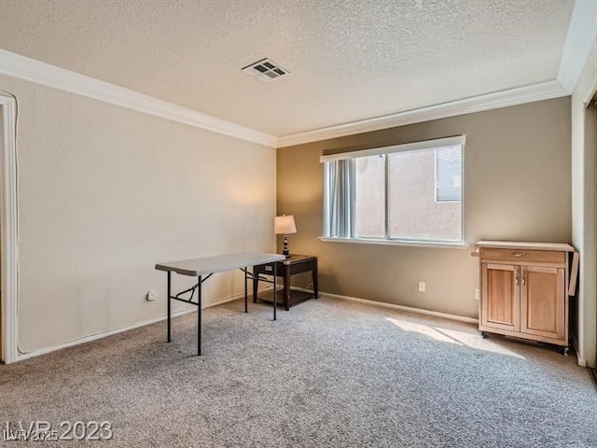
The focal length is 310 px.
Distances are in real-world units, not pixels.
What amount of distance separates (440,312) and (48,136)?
14.7 feet

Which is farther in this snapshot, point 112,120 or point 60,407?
point 112,120

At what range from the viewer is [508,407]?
1.95 metres

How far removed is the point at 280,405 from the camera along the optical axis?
197cm

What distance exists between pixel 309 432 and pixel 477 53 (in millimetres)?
2998

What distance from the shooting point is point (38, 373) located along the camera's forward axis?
7.73ft

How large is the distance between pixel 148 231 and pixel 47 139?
1250 mm

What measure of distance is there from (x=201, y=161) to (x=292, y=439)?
3.31 metres

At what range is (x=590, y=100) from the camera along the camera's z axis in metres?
2.29

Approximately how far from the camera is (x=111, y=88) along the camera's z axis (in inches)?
120

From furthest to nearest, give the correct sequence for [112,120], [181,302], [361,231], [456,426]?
[361,231], [181,302], [112,120], [456,426]

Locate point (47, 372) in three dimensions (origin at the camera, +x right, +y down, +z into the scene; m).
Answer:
(-1.95, 1.16, 2.37)

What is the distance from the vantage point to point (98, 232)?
120 inches

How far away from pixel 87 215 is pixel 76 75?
1.29 metres

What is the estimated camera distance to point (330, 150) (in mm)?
4633

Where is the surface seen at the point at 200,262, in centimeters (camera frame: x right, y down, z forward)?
(-98, 39, 304)

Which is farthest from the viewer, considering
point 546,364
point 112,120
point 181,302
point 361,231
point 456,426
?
point 361,231

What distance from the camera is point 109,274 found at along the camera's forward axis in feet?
10.3

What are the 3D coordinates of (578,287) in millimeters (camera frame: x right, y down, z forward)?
(2416, 551, 2629)

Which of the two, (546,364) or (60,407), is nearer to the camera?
(60,407)

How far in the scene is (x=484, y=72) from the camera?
279cm

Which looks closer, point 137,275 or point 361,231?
point 137,275

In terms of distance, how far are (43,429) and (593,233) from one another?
13.1 ft
